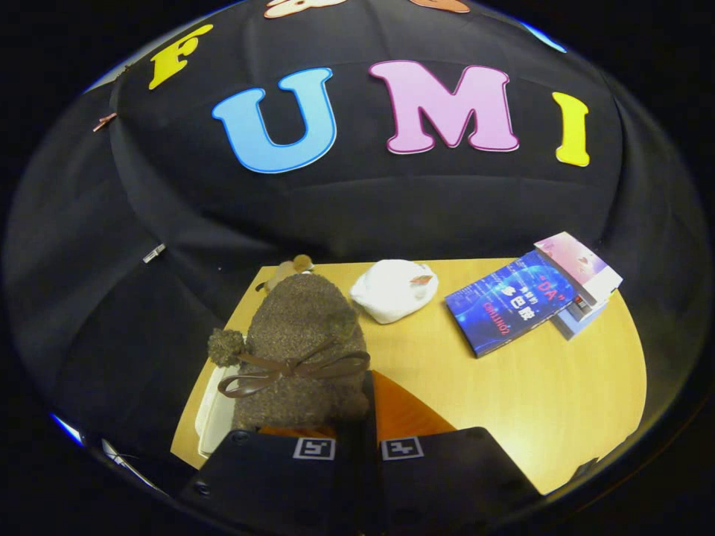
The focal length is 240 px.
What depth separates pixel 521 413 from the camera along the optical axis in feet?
0.93

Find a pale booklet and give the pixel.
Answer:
(582, 264)

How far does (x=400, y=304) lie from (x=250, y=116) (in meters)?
0.67

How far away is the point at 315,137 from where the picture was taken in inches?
20.81

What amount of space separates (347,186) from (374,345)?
1.511ft

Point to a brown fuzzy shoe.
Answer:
[297, 350]

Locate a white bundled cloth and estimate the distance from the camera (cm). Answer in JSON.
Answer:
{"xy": [393, 288], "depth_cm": 48.2}

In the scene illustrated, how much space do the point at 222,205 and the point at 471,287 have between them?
0.79m

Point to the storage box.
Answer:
[212, 409]

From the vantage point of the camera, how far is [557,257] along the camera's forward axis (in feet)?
1.49

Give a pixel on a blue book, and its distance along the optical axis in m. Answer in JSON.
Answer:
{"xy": [511, 308], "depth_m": 0.418}

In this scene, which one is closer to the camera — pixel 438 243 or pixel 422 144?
pixel 422 144

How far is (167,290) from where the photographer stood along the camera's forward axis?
29.98 inches

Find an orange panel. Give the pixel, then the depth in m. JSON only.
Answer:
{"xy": [405, 414], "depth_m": 0.090}

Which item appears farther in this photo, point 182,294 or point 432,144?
point 182,294

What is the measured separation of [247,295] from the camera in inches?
27.95

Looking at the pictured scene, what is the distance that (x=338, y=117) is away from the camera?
485 mm

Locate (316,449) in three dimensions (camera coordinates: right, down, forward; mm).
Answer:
(-14, 70, 60)

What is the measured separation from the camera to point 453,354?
1.419ft

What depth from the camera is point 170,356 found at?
2.318 feet

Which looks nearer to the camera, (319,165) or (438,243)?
(319,165)

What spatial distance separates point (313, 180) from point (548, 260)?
64.7 centimetres

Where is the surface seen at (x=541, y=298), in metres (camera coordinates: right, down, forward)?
(0.376, 0.066, 0.396)
